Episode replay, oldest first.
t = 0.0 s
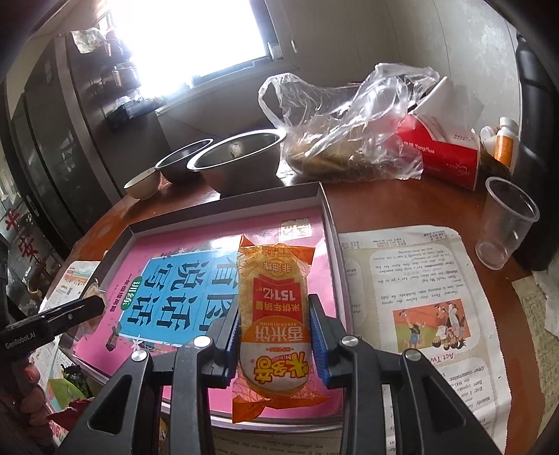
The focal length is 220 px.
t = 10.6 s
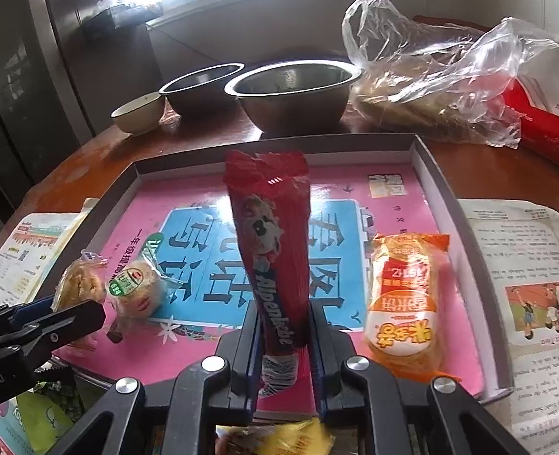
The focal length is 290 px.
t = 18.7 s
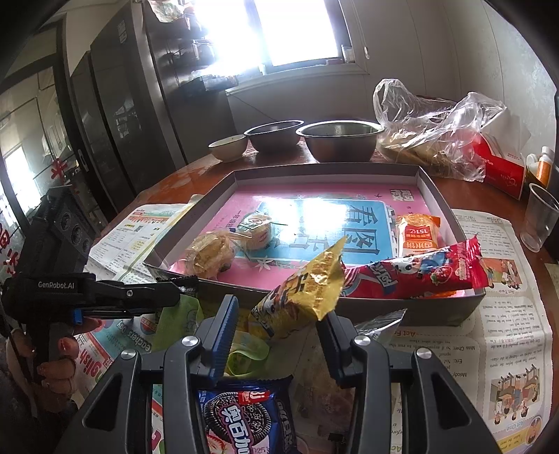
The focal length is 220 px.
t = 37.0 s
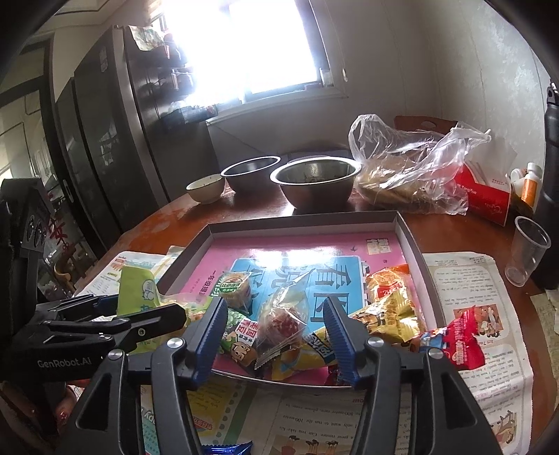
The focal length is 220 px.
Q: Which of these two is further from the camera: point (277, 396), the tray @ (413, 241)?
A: the tray @ (413, 241)
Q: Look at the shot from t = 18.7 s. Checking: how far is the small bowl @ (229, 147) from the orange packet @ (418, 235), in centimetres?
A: roughly 49.3 cm
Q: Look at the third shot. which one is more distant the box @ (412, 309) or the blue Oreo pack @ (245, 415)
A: the box
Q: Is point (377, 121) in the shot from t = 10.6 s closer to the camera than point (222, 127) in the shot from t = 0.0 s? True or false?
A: true
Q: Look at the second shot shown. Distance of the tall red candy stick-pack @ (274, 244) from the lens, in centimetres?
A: roughly 9.3 cm
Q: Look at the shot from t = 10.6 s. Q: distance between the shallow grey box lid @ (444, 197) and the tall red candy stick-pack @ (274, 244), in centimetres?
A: roughly 15.0 cm
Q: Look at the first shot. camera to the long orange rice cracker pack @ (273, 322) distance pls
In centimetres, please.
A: roughly 9.7 cm
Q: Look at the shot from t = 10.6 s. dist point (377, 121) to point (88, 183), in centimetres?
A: roughly 43.3 cm
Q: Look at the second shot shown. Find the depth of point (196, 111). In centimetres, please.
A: roughly 46.5 cm
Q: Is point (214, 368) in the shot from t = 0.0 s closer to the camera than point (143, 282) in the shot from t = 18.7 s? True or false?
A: true
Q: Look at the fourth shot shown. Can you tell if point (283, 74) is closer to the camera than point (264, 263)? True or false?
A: false
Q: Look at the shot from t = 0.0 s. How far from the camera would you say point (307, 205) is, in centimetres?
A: roughly 24.5 cm
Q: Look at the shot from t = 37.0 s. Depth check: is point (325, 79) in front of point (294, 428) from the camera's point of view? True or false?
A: false
